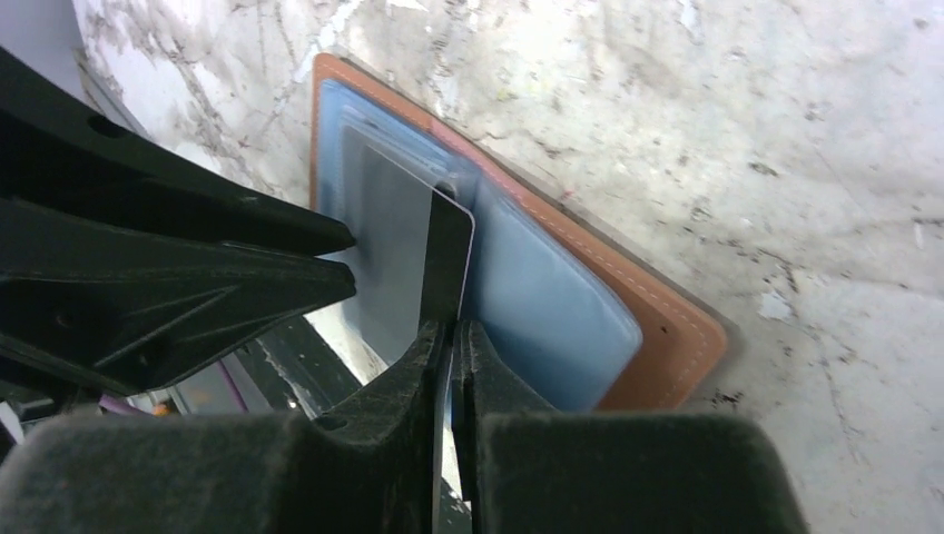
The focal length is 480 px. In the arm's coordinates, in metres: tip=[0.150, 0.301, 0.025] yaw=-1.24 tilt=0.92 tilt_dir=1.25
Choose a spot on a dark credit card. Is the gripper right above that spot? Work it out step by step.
Dark credit card: pixel (449, 256)
Spot straight below the gripper: (485, 315)
Offset right in the image: about -0.006 m
Offset up in the image: about 0.021 m
Image right, in the arm's axes = (cos(yaw), sin(yaw)) = (cos(-1.24), sin(-1.24)) = (0.325, -0.946)
Image up, in the arm's axes = (-sin(yaw), cos(yaw)) = (0.946, 0.325)
Move = offset right * image right + offset up * image up = -0.006 * (0.325, -0.946) + 0.021 * (0.946, 0.325) = (0.018, 0.013) m
Target = tip + move = (0.150, 0.301) + (0.018, 0.013) = (0.168, 0.314) m
Distance to move = sqrt(0.018^2 + 0.013^2) = 0.022 m
Lined up (within 0.02 m)? 0.022 >= 0.02, so no
